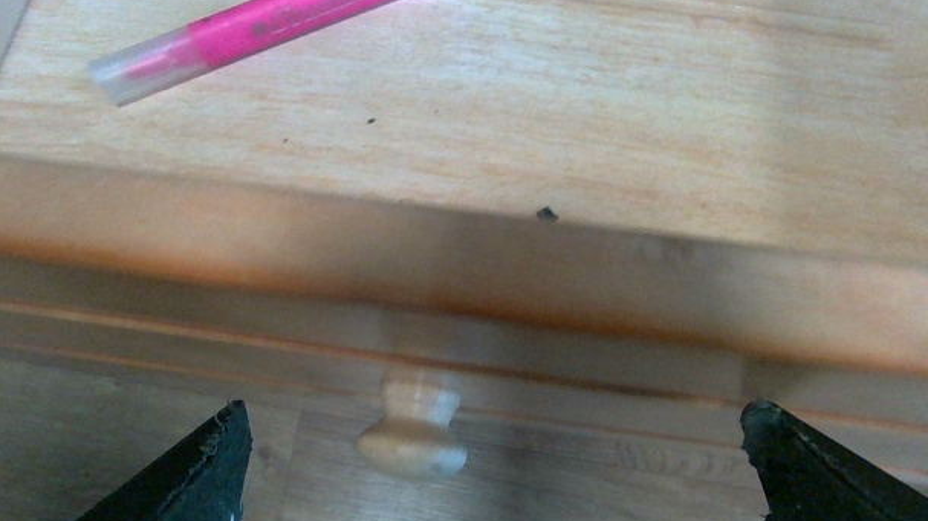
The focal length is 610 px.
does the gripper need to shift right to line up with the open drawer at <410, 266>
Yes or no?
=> No
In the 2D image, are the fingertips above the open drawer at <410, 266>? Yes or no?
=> No
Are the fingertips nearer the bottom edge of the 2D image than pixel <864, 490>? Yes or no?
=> No
